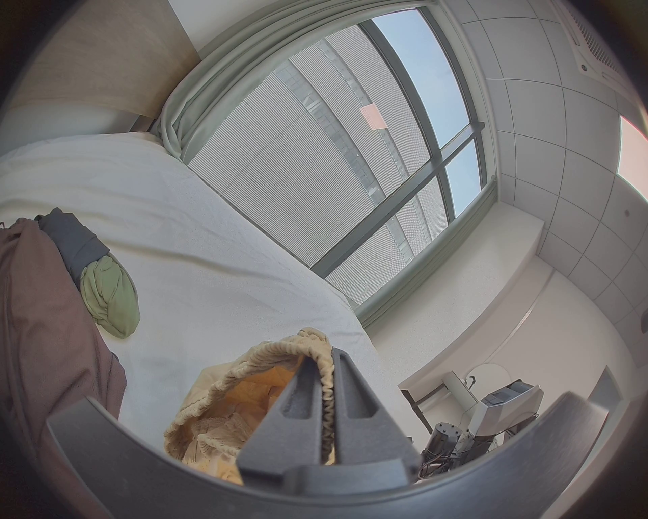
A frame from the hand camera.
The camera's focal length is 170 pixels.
1. i need the depth for the surface at (475,222)
~6.1 feet
2. For this image, is the surface at (416,321) less than 13 feet away from the camera? (Y/N)
Y
3. How far away from the viewer does the surface at (460,150) sit?
~4.4 feet
4. Is the surface at (364,306) in front of the surface at (252,272), as seen from the camera? (Y/N)
N
5. Pick the nearer of the surface at (352,317) and the surface at (430,263).
the surface at (352,317)
6. Could you work out the distance between the surface at (460,150) and the surface at (430,263)?
~4.3 feet
